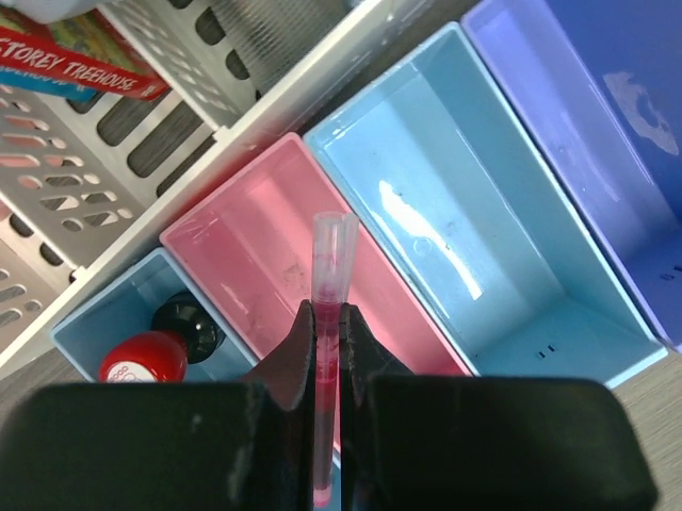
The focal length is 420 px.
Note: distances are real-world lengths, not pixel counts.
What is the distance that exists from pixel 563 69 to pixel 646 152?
0.065m

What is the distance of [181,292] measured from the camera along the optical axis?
0.821 ft

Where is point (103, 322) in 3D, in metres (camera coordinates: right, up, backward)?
(-0.124, -0.033, -0.216)

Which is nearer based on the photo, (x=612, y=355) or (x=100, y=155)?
(x=612, y=355)

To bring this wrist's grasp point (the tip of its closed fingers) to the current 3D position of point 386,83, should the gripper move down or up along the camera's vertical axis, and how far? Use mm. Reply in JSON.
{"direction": "up", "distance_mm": 92}

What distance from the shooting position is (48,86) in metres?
0.196

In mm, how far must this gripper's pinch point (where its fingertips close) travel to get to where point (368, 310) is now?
106

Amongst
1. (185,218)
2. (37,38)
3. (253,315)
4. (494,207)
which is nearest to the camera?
(37,38)

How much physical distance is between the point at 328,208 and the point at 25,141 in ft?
0.503

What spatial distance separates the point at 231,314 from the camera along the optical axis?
0.623 feet

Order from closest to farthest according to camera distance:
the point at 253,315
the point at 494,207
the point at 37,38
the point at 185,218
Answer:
1. the point at 37,38
2. the point at 185,218
3. the point at 253,315
4. the point at 494,207

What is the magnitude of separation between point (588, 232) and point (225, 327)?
159mm

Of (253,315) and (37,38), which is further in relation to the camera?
(253,315)

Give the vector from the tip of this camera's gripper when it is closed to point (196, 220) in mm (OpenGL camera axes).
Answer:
(-63, 35, -43)

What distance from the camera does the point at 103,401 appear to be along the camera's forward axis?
0.106ft

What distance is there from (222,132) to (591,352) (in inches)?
7.70

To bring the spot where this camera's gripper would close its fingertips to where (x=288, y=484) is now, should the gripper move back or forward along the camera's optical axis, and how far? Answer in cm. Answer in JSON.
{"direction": "back", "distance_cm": 9.8}

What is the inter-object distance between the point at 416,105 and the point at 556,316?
145 millimetres

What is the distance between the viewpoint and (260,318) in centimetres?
22.4

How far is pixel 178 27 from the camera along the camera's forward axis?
0.219m

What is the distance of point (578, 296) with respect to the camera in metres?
0.232

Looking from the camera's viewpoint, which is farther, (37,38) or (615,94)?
(615,94)

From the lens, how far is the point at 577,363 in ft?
0.664

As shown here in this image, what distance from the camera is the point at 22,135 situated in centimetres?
19.5

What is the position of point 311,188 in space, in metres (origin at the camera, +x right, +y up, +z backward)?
(-0.017, 0.039, -0.237)

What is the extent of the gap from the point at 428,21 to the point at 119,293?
21.6 centimetres

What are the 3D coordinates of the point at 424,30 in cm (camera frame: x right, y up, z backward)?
(4.4, 12.2, -22.2)
